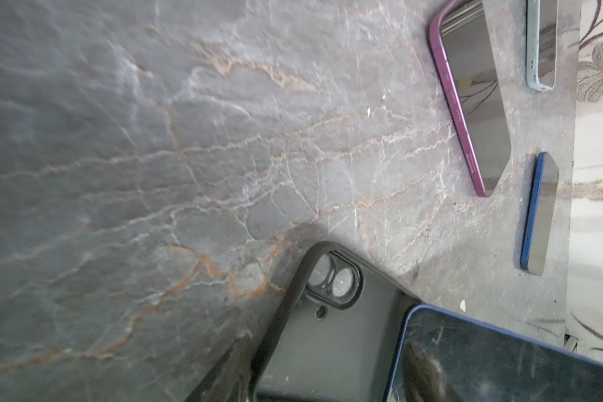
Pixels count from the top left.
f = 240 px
Prompt: If x were measured leftward from the right edge, which of the purple-edged phone at <458, 32> and the image centre would have the higher x, the object or the centre?
A. the centre B. the object
Response: A

Prompt: Turn this photo upside down. Is the gripper then to the left or right of the purple-edged phone at <458, 32>?
A. right B. left
Response: A

Prompt: Looking from the bottom of the picture upward, is the blue-edged phone at <545, 186> seen earlier than the purple-edged phone at <458, 32>?
A. yes B. no
Response: A

Prompt: Would rotating the camera to the right push the blue-edged phone at <545, 186> further from the centre of view?
A. yes B. no
Response: B

Prompt: In the camera view, which side of the blue-edged phone at <545, 186>, left or right, faces toward the gripper?
A. left B. right
Response: A

Prompt: If you cropped rows off the top of the photo one at a time, which of the purple-edged phone at <458, 32> or the blue-edged phone at <545, 186> would disappear first?
A. the purple-edged phone B. the blue-edged phone
Response: A

